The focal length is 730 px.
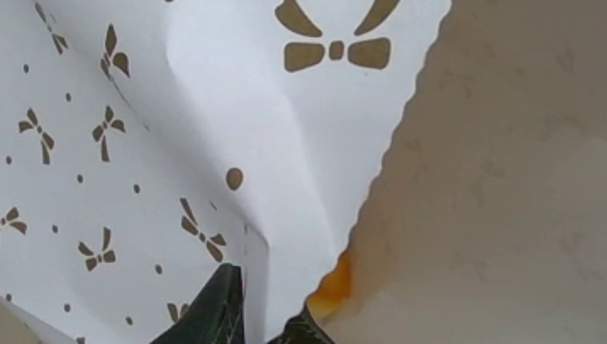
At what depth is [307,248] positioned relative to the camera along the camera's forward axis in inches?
4.26

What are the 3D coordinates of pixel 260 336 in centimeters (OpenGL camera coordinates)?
(-0.6, -2.3, -10.4)

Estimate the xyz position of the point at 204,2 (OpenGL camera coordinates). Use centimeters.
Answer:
(-1.7, 2.8, -12.1)

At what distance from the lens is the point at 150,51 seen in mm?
126

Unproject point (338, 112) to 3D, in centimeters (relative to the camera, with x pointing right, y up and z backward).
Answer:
(0.5, 0.9, -11.0)

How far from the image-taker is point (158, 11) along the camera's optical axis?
0.12 meters

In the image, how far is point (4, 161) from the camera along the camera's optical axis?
219 millimetres

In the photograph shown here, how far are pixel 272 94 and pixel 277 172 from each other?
12 millimetres

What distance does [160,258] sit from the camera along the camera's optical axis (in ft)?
0.60

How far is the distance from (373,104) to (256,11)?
26 mm

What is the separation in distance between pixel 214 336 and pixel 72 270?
121 mm

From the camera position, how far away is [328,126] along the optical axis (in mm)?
110

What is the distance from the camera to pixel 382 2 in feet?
0.36

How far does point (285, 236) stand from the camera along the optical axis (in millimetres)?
110

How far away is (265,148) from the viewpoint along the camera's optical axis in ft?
0.38
